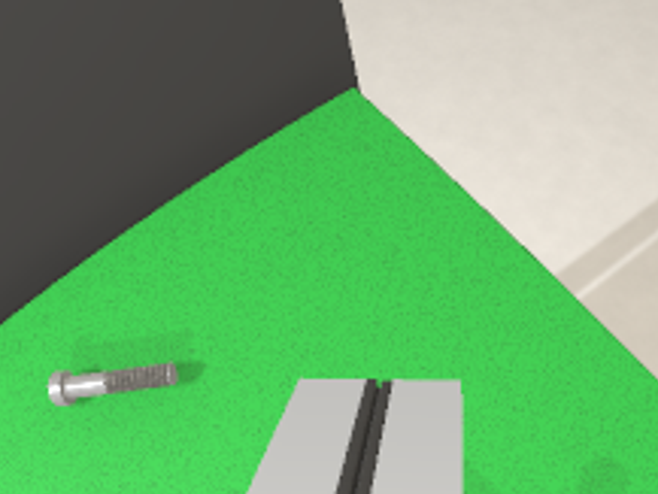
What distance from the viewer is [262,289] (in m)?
0.502

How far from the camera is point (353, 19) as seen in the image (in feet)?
6.341

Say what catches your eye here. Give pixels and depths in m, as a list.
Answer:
- bolt [107, 383]: 0.466 m

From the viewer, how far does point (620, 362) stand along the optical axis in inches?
16.33

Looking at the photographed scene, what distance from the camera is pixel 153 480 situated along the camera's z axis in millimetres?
439
